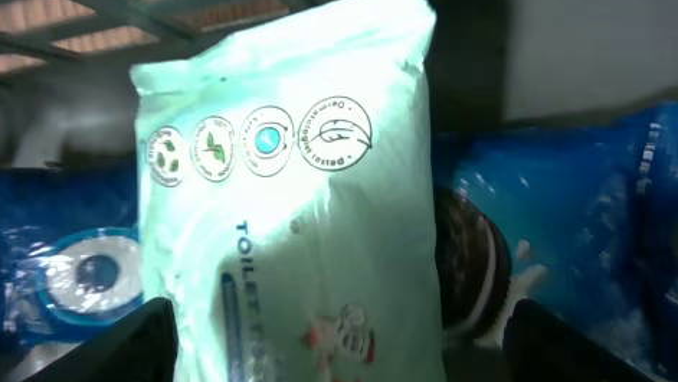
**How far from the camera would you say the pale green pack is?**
roughly 3.3 inches

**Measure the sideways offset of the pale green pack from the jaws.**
left by 0.3 inches

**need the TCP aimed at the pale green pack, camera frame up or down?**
up

